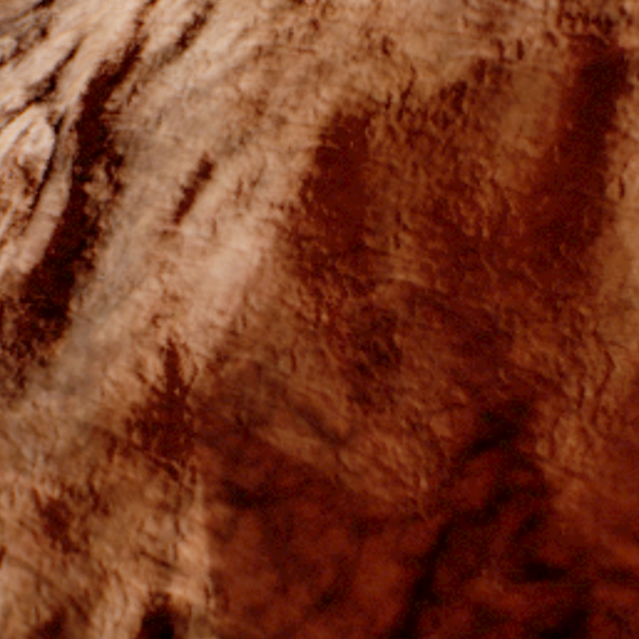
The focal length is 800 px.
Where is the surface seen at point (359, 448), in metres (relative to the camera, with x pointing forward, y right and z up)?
(3.94, 0.22, -0.64)

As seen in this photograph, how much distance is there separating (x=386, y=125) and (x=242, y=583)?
239 cm

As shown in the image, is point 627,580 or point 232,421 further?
point 232,421

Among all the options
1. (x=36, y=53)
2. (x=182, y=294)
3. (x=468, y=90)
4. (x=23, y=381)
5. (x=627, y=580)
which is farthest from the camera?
(x=36, y=53)

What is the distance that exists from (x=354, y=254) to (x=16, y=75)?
371 cm

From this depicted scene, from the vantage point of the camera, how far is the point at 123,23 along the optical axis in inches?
227

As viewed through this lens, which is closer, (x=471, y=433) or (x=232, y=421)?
(x=471, y=433)

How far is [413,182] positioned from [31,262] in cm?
245

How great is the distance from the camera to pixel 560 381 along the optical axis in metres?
3.57

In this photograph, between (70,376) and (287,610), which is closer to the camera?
(287,610)

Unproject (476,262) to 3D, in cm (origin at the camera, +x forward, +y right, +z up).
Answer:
(372, 76, 27)

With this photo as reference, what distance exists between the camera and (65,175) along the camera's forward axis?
201 inches

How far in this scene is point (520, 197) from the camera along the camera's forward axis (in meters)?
3.69

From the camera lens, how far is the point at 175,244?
449cm

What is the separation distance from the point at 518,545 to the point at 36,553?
269cm

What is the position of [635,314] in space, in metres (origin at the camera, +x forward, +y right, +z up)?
(3.44, 1.44, 0.02)

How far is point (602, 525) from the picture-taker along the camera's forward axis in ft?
11.6

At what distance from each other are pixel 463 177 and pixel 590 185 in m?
0.60

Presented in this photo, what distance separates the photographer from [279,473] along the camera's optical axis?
4076 millimetres

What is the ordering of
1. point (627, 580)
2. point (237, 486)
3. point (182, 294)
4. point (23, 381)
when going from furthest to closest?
point (23, 381) > point (182, 294) > point (237, 486) > point (627, 580)

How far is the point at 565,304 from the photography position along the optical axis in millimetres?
3554

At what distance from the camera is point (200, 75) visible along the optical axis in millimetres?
4740

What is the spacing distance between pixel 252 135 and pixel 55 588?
2693 millimetres
